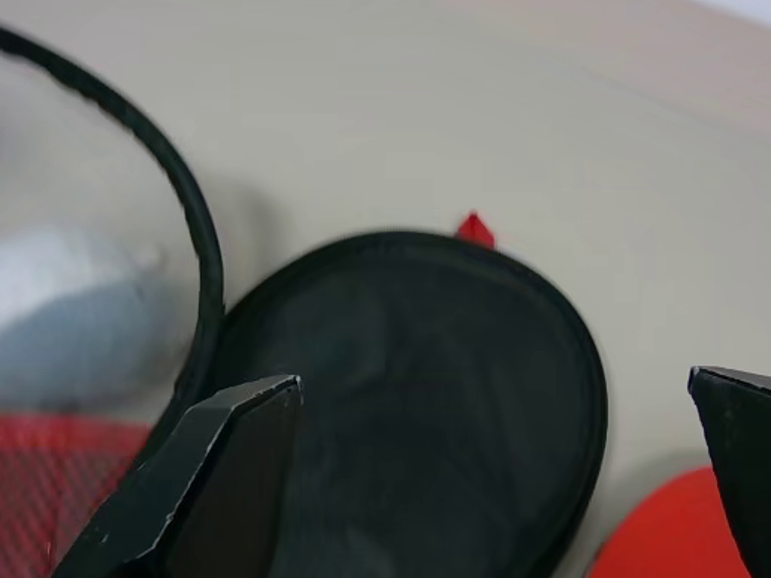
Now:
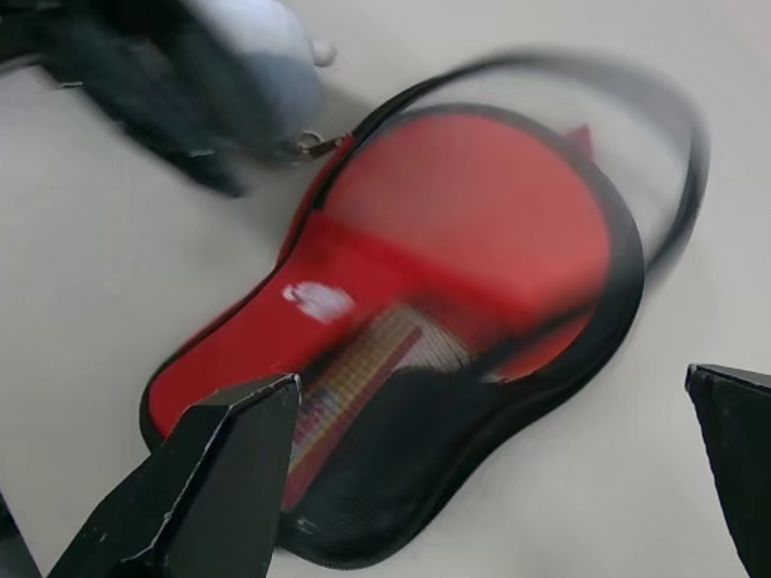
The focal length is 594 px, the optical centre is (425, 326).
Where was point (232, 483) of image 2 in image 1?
on the gripper
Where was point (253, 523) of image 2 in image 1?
on the gripper
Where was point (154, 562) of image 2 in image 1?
on the gripper
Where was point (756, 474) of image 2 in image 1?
on the gripper
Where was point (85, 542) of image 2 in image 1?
on the gripper
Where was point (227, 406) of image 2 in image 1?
on the gripper
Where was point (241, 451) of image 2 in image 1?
on the gripper
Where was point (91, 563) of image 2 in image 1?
on the gripper
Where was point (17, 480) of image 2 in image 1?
out of view
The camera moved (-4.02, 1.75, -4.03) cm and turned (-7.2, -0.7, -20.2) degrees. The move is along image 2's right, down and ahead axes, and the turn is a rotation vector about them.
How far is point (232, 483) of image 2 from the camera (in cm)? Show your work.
Match in image 1: it moves with the camera, so can't triangulate
Depth by eye ≈ 7.3 cm
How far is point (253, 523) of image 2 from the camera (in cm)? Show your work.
Match in image 1: it moves with the camera, so can't triangulate
Depth by eye ≈ 7.9 cm
